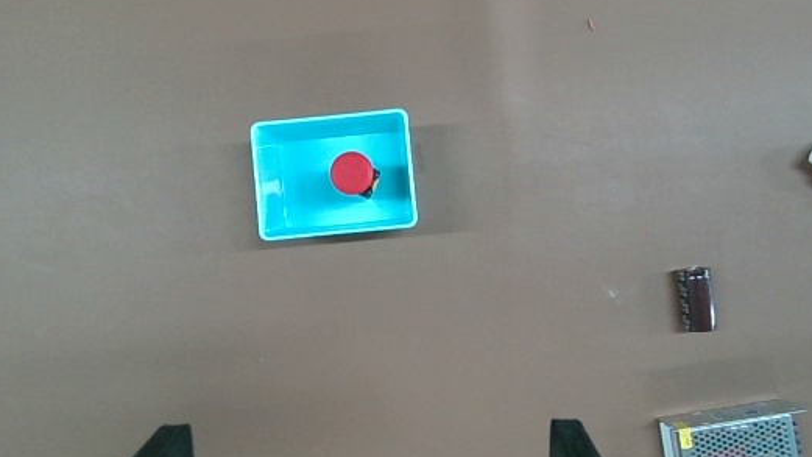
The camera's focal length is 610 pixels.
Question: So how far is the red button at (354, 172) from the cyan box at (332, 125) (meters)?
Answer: 0.066 meters

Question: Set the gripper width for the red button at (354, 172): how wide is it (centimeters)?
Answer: 4.3 centimeters

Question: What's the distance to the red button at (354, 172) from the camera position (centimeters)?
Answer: 53.3 centimeters

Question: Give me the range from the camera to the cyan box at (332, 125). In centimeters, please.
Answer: 57.2 centimeters

